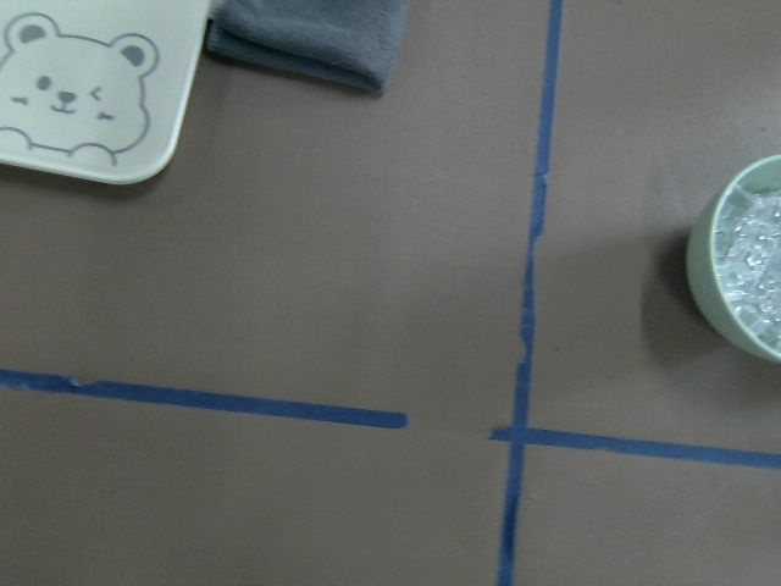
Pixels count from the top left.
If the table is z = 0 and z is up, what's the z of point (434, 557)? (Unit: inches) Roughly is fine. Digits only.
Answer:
0
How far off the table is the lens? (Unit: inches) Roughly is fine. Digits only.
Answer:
14
